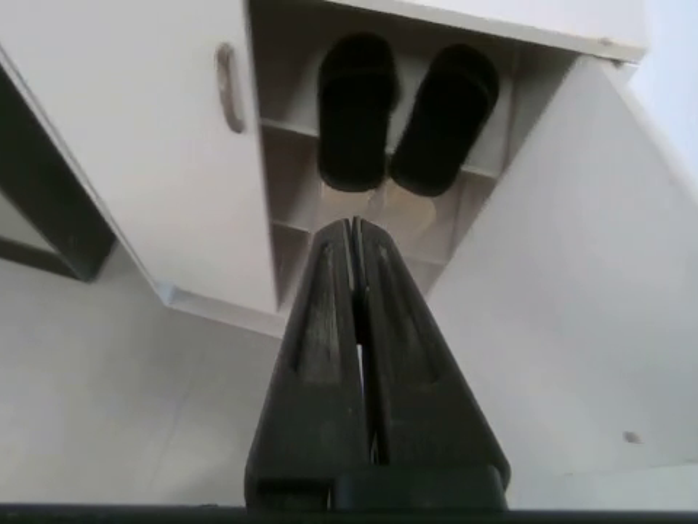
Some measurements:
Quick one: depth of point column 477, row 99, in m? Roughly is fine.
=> 0.47
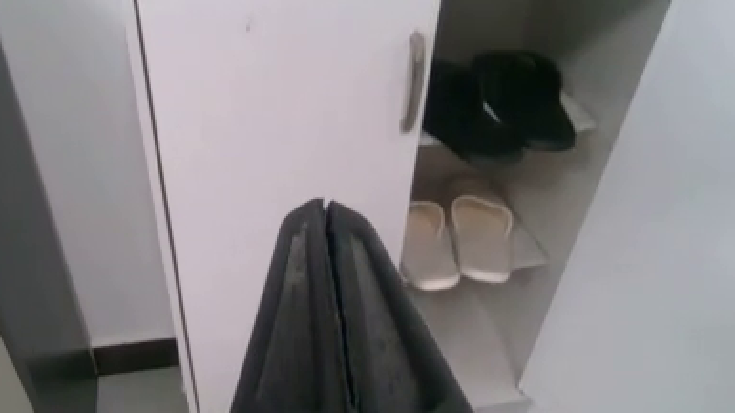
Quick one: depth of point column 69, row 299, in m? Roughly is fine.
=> 0.80
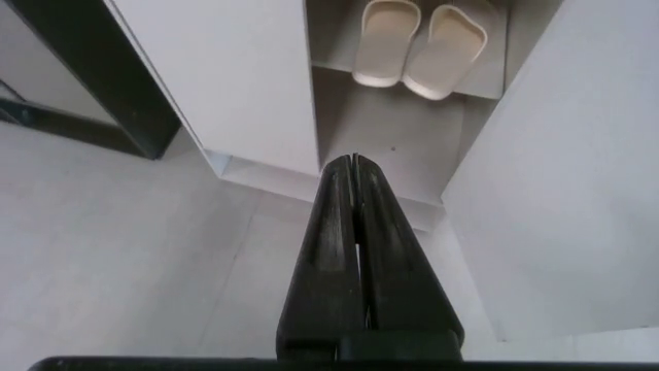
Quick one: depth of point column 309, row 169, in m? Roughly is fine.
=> 0.77
